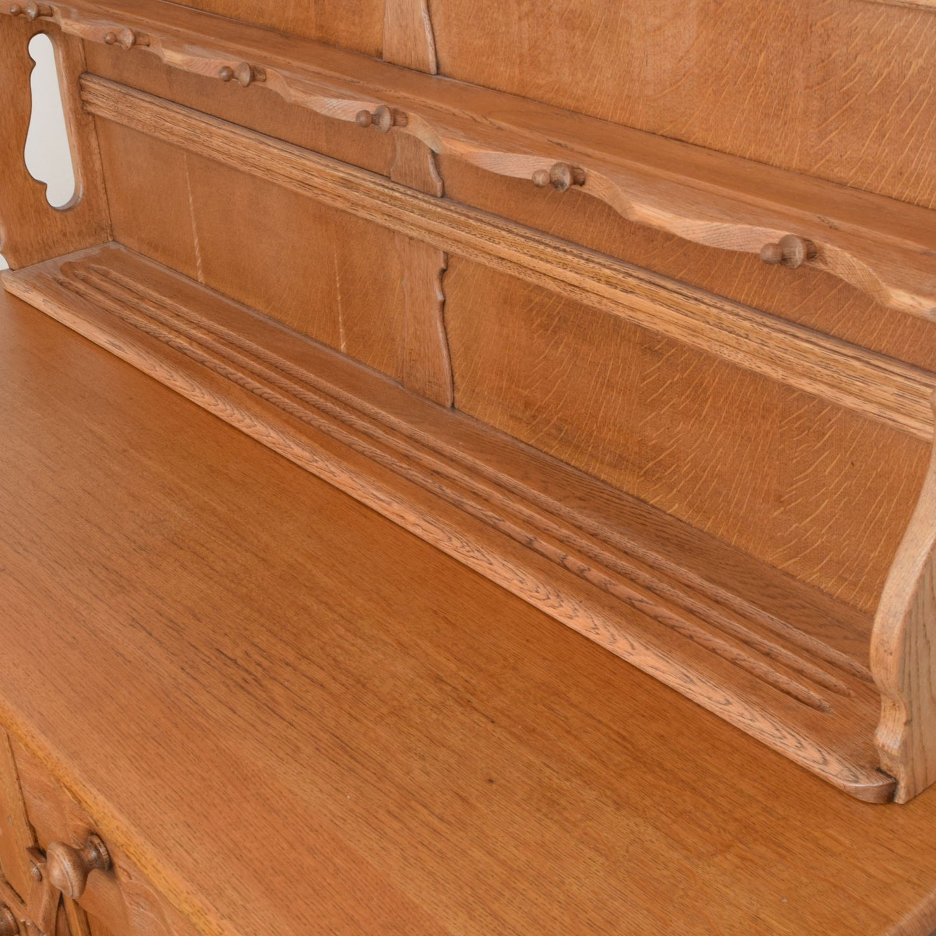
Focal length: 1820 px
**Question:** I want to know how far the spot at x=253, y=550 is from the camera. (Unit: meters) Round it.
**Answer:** The depth of the spot at x=253, y=550 is 1.28 m.

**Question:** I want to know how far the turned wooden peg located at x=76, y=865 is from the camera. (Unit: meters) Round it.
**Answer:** The depth of the turned wooden peg located at x=76, y=865 is 1.15 m.

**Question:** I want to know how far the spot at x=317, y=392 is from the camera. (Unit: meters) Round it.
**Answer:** The depth of the spot at x=317, y=392 is 1.42 m.

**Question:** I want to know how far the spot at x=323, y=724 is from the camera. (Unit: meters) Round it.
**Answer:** The depth of the spot at x=323, y=724 is 1.13 m.

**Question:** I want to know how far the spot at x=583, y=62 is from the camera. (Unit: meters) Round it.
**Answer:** The depth of the spot at x=583, y=62 is 1.15 m.

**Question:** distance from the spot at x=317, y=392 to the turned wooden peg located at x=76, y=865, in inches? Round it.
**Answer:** The vector from the spot at x=317, y=392 to the turned wooden peg located at x=76, y=865 has a length of 17 in.

